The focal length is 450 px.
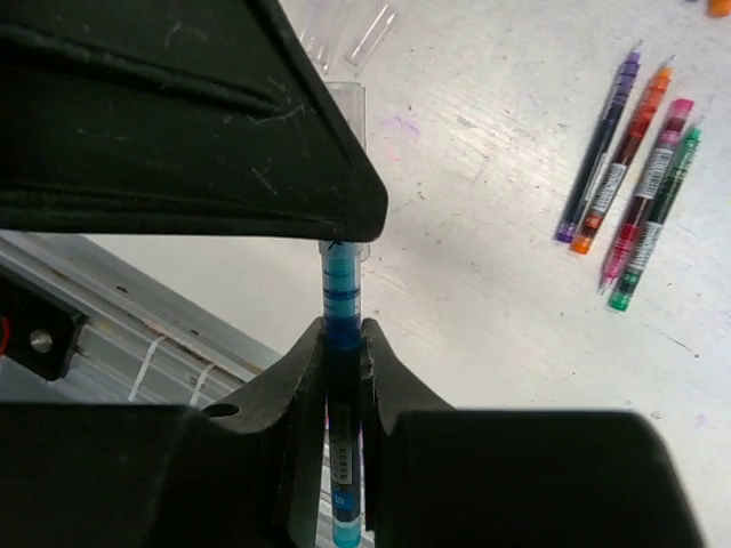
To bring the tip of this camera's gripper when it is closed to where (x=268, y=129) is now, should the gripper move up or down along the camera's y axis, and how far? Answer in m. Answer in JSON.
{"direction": "up", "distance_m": 0.044}

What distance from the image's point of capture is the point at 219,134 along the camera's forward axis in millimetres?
77

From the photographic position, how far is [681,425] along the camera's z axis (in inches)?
11.91

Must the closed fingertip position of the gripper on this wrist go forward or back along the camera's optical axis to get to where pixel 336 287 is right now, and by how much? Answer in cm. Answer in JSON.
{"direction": "back", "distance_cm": 3.5}

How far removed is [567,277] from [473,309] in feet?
0.211

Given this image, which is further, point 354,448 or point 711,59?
point 711,59

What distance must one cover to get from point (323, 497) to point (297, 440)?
318 mm

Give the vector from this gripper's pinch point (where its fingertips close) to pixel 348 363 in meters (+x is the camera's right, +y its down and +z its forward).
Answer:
(0.002, 0.007, -0.024)

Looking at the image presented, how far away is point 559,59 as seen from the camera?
0.268 m

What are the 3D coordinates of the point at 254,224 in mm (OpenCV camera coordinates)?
(-21, -11, 84)

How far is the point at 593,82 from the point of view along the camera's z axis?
0.877ft

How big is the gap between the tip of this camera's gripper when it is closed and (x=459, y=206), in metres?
0.175

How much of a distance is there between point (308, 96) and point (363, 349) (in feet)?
0.206

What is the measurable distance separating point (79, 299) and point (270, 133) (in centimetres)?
36.0

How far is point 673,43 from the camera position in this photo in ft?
0.841

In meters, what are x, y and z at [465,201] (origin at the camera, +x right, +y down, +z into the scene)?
(0.066, -0.052, 0.295)

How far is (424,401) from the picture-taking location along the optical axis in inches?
3.26

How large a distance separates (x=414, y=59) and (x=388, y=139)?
2.01 inches

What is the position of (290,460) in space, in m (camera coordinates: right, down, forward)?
(-0.012, 0.028, 0.070)

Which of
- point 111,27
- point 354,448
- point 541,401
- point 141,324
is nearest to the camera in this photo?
point 111,27

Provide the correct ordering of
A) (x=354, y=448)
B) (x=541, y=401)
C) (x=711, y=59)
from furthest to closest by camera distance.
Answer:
(x=541, y=401) → (x=711, y=59) → (x=354, y=448)

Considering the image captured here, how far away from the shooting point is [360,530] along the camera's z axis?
0.146 metres

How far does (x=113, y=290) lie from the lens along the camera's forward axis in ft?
1.180

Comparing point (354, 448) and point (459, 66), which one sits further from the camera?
point (459, 66)

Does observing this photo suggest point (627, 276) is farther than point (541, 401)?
No

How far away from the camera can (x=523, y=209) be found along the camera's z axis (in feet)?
0.951

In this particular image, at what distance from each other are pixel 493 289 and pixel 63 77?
276 millimetres
